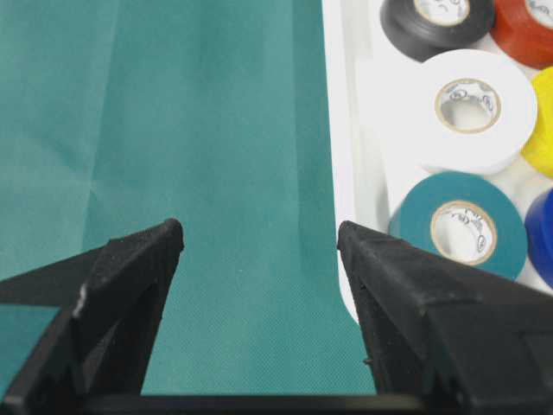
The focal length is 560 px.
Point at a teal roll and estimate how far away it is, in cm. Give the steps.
Pixel: (424, 212)
Edges: (405, 197), (526, 238)
Apparent size = √((526 - 405)² + (238 - 197)²) = 128 px
Physical size ≈ 7.0 cm
Distance = focal length · physical size / apparent size = 560 · 7.0 / 128 = 30.6 cm
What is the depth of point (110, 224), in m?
0.31
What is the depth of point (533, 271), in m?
0.32
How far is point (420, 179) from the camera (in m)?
0.34
